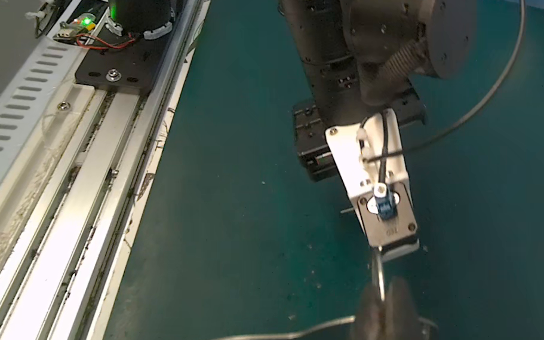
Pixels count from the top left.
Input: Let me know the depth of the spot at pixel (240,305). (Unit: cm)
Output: Around 36.5 cm
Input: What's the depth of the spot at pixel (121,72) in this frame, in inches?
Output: Around 18.4 in
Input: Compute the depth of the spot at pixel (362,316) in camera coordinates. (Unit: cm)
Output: Around 8.6 cm
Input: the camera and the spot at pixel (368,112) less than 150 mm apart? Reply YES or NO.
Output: NO
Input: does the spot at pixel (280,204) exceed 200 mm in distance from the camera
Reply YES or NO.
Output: YES
